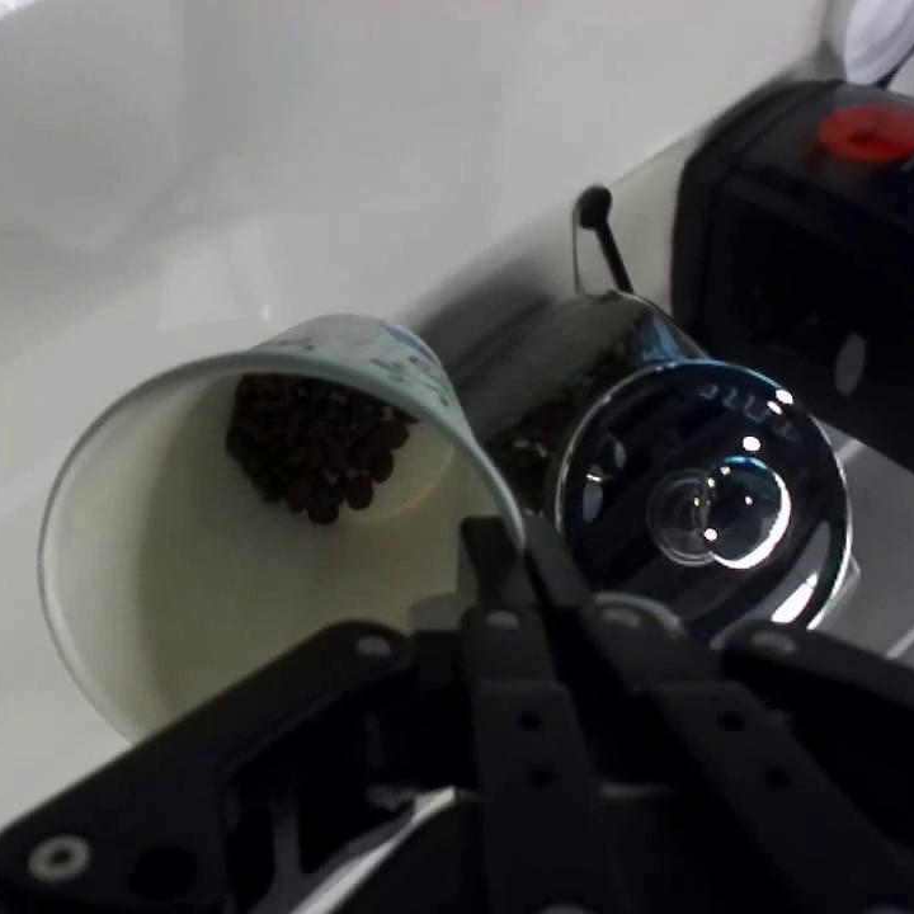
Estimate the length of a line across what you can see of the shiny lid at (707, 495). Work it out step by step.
Physical size ~ 12.1 cm
Opposite edges: (571, 433), (847, 559)
Apparent size = sqrt((847 - 571)**2 + (559 - 433)**2) = 303 px
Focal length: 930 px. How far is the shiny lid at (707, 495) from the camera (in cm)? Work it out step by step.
Distance = focal length * physical size / apparent size = 930 * 12.1 / 303 = 37.1 cm
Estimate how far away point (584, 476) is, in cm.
37.0
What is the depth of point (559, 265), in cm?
47.1
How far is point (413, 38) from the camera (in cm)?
34.6
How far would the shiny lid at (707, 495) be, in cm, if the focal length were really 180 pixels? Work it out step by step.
Distance = focal length * physical size / apparent size = 180 * 12.1 / 303 = 7.2 cm
